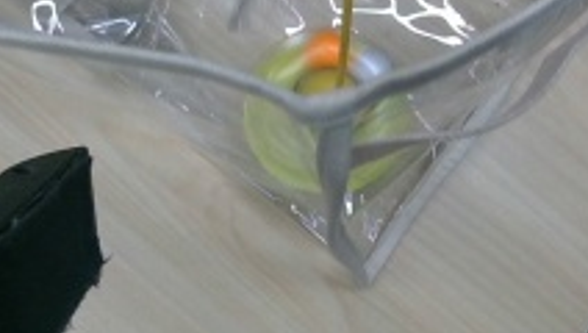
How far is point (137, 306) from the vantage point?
0.34 metres

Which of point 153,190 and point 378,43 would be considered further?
point 378,43

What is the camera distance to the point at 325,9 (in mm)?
370

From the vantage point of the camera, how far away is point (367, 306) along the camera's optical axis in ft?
1.15

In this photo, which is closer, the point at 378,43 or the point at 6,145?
the point at 6,145

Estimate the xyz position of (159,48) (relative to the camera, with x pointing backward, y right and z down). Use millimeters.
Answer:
(-358, -80, -71)

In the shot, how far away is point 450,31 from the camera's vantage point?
37.6 centimetres

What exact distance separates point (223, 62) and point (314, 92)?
0.06 metres

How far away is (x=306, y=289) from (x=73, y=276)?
0.885 feet

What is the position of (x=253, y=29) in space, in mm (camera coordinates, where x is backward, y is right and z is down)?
(-366, -25, -84)

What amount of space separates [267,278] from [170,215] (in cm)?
6.6

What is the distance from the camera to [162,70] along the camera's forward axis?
0.36 m

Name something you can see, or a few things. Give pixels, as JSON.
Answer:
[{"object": "ring", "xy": [278, 137]}]

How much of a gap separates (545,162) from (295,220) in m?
0.16

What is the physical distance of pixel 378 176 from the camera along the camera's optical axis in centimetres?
35.8

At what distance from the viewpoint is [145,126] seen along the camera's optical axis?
35.2 cm

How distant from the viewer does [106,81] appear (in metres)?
0.35
